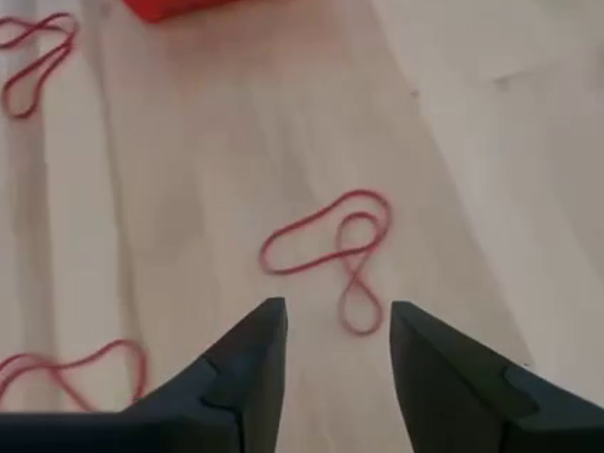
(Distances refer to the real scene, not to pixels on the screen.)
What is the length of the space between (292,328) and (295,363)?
1.8 cm

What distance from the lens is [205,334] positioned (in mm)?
242

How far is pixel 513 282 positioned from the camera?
0.23 m

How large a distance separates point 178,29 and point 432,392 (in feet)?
1.03

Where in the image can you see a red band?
[331,250]

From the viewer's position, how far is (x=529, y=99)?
0.27 m

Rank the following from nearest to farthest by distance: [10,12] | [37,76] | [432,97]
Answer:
[432,97]
[37,76]
[10,12]

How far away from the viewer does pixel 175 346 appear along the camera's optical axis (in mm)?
241

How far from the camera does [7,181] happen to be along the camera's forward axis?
29.4cm

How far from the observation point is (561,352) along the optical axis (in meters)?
0.22

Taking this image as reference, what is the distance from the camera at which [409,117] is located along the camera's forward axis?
27.5 centimetres

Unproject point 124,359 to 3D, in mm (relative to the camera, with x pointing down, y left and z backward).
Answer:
(71, 94, -242)

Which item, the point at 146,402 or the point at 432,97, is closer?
the point at 146,402

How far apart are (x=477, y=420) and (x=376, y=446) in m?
0.17

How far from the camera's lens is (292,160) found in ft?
0.90

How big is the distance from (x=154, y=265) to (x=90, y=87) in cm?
14.3

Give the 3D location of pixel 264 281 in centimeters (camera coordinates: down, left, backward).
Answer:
(3.0, 2.0, -24.9)

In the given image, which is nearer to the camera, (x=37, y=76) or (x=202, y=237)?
(x=202, y=237)
